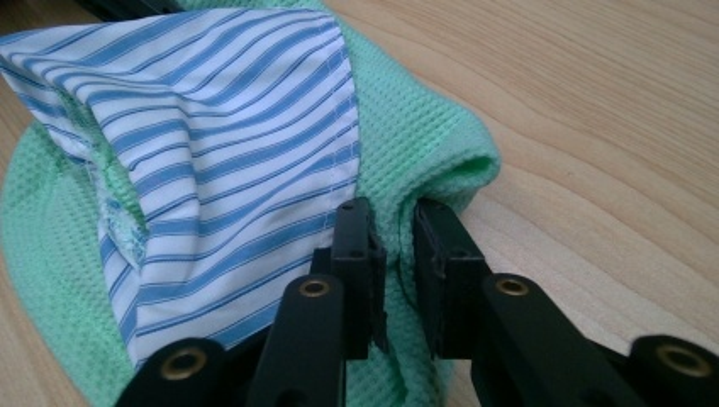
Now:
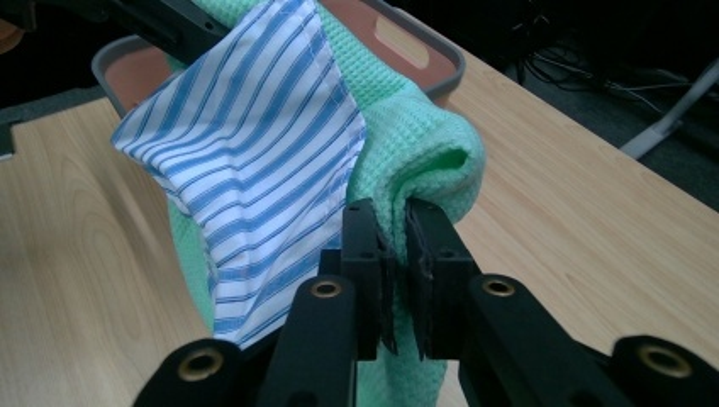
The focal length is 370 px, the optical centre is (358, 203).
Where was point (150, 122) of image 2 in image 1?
moved
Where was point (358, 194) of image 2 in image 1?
moved
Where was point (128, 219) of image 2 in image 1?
out of view
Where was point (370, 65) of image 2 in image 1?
moved
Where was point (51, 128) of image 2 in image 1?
out of view
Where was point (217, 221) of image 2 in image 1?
moved
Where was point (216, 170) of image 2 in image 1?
moved
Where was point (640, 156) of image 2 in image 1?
out of view
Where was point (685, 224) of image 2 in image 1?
out of view
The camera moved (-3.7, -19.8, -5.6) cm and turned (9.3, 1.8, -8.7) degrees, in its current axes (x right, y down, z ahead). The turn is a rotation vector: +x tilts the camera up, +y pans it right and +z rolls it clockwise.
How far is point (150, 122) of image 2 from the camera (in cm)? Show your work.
Same point in image 1: it moved, so can't triangulate
Depth by eye ≈ 13.2 cm
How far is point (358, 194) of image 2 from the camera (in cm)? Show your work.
Same point in image 1: it moved, so can't triangulate
Depth by eye ≈ 10.1 cm
